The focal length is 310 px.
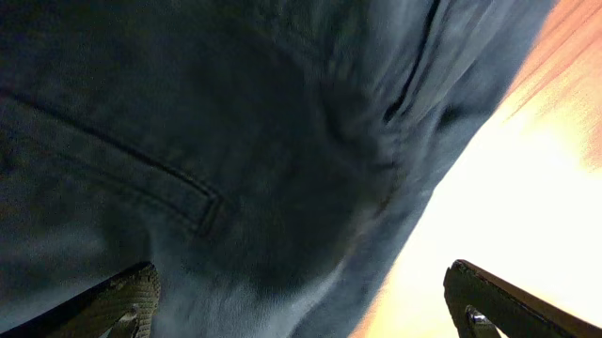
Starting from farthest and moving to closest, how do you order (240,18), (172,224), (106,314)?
(172,224)
(240,18)
(106,314)

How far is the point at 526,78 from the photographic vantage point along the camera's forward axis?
0.140 m

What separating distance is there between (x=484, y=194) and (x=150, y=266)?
0.528 feet

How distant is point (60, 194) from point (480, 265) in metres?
0.219

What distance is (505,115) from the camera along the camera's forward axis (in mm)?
146

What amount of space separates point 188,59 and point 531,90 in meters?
0.155

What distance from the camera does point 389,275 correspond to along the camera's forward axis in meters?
0.179

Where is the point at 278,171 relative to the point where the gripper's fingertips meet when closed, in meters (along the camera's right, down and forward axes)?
(-0.010, -0.033, 0.043)

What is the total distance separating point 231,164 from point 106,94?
5.6 centimetres

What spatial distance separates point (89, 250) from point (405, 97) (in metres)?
0.153

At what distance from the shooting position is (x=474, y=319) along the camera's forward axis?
8.3cm

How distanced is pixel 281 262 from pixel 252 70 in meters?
0.089

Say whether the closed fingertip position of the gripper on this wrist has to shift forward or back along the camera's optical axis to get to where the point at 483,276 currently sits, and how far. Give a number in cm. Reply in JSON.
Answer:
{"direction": "back", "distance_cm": 1.7}

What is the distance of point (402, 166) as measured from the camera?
14.0cm

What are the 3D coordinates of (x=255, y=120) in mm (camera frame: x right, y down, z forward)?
(-20, -21, 130)

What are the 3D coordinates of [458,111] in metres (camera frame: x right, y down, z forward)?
(0.071, -0.027, 0.139)

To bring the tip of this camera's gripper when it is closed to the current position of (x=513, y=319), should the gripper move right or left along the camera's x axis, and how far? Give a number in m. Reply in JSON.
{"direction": "right", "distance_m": 0.048}

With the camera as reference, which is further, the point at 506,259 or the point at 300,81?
the point at 506,259

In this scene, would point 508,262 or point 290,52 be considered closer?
point 290,52

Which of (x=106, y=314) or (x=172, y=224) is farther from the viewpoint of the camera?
(x=172, y=224)

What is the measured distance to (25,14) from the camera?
10.7 centimetres

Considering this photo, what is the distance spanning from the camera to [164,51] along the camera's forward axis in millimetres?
116

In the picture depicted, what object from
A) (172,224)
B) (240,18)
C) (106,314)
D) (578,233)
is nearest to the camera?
(106,314)

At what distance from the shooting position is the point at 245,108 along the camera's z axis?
12.8cm

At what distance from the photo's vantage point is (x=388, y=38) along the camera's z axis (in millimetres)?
121

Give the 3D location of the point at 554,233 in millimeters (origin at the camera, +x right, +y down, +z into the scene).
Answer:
(147, 37, 177)

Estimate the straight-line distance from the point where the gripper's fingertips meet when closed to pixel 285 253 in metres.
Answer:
0.053
